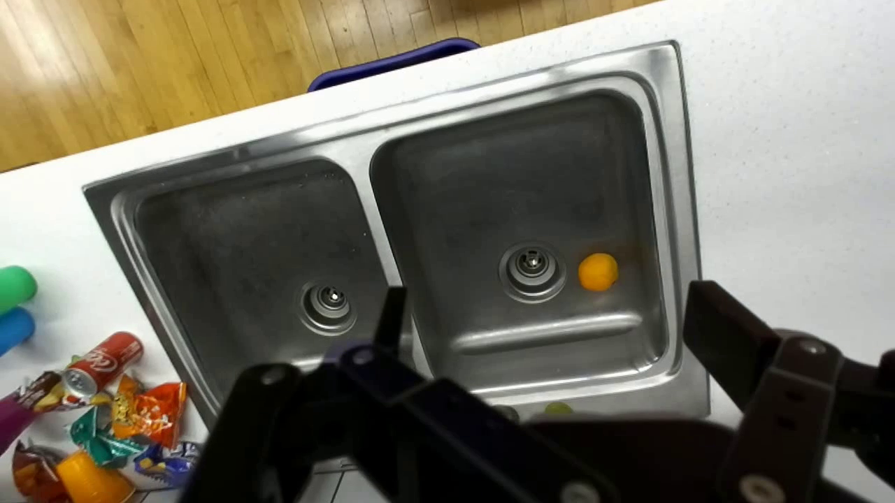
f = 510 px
Check whether the width of the can is under 3 cm.
no
